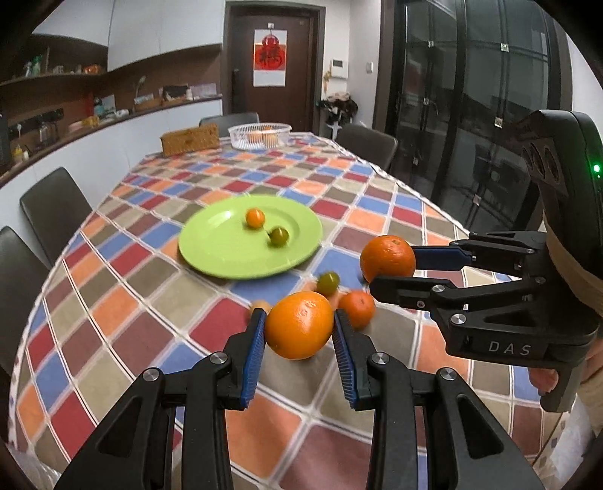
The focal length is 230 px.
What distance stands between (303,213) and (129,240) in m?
0.331

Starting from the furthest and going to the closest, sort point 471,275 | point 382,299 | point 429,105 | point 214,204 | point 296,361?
1. point 429,105
2. point 214,204
3. point 471,275
4. point 296,361
5. point 382,299

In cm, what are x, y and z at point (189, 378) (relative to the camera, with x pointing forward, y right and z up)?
(6.6, -3.8, -4.2)

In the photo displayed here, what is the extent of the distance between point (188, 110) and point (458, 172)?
2061 millimetres

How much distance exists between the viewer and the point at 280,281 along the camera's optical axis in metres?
0.288

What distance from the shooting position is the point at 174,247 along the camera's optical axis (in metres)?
0.335

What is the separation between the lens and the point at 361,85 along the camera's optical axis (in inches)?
66.59

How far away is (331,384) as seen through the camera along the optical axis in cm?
18.8

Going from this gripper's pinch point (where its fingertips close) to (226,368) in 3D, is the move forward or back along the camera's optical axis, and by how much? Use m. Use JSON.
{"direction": "back", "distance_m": 0.055}

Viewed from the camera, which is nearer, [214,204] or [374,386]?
[374,386]

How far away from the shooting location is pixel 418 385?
6.6 cm

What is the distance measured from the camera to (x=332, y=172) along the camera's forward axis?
0.620 meters

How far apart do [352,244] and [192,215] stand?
304mm

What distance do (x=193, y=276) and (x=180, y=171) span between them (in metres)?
0.519

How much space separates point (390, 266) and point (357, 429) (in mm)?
140

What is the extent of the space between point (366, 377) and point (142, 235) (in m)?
0.435

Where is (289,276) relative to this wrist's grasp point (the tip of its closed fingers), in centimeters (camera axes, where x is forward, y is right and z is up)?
(16.5, -1.2, 0.9)

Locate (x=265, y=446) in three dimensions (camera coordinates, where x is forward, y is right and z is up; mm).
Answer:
(139, -28, -154)

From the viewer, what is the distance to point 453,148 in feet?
3.719

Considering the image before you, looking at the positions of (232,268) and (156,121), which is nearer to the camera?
(232,268)

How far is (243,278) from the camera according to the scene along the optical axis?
264 mm

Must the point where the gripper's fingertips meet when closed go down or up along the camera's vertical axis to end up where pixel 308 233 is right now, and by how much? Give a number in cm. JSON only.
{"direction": "up", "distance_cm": 6.9}

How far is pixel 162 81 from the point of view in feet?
4.471

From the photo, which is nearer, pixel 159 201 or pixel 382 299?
pixel 382 299

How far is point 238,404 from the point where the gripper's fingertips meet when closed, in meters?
0.070

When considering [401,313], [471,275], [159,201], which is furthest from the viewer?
[159,201]

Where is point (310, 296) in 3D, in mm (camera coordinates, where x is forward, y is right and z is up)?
(114, 6, -20)
